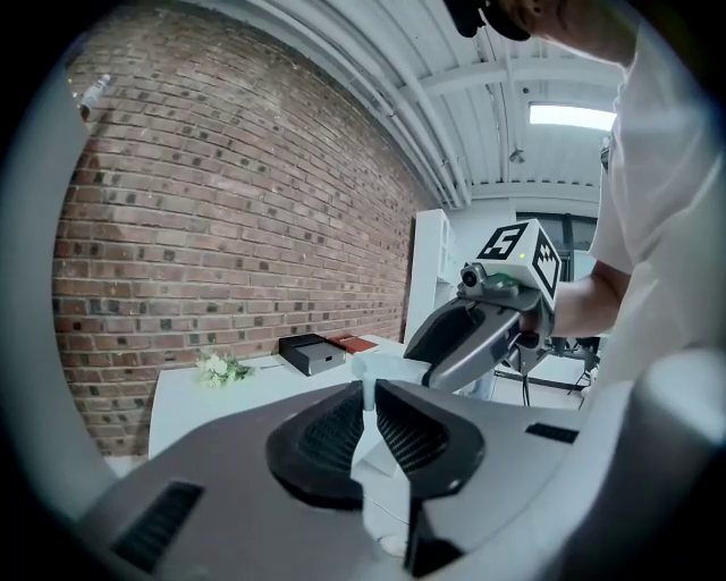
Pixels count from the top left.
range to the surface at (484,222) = 224.9 centimetres
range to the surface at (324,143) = 78.5 centimetres
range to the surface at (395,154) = 134.7 centimetres
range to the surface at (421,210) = 186.5 centimetres
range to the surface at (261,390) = 45.0 centimetres
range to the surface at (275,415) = 6.2 centimetres
